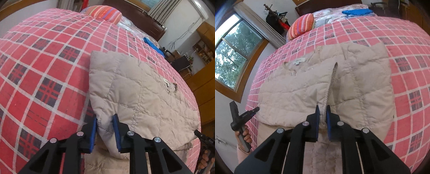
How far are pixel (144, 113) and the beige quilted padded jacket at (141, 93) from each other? 0.035 metres.
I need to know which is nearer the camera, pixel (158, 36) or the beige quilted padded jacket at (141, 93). The beige quilted padded jacket at (141, 93).
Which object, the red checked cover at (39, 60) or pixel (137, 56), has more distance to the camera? Pixel (137, 56).
